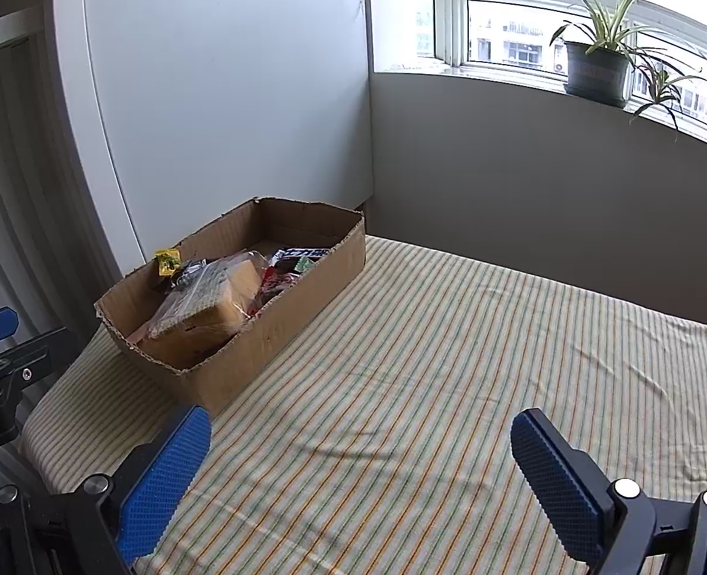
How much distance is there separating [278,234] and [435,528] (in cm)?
38.4

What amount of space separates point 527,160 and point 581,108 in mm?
170

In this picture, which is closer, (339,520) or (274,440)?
(339,520)

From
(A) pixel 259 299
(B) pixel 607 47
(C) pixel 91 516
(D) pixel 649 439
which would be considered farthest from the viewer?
(B) pixel 607 47

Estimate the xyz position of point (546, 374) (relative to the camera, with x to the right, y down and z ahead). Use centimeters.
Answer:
(16.5, 7.3, 27.5)

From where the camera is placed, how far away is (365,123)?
788mm

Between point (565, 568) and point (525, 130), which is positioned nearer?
point (565, 568)

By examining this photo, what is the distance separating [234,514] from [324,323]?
195 mm

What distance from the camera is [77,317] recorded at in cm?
42.7

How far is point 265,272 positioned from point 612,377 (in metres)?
0.34

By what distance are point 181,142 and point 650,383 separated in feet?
1.90

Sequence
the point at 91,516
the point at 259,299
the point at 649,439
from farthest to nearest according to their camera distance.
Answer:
the point at 259,299 → the point at 649,439 → the point at 91,516

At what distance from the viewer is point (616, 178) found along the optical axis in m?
0.59

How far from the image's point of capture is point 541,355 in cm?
29.4

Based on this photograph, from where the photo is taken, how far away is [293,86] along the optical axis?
54.4 centimetres

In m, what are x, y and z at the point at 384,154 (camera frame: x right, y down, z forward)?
(0.074, -0.318, 0.833)

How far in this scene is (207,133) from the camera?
42.9 cm

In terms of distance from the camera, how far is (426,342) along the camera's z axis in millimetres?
318

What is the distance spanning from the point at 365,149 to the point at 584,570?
85.3cm

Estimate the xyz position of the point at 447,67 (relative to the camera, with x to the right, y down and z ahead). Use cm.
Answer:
(35.8, -85.6, 120.4)

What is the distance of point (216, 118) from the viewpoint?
433mm

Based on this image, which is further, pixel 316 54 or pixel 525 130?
pixel 525 130

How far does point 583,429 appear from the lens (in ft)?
0.74
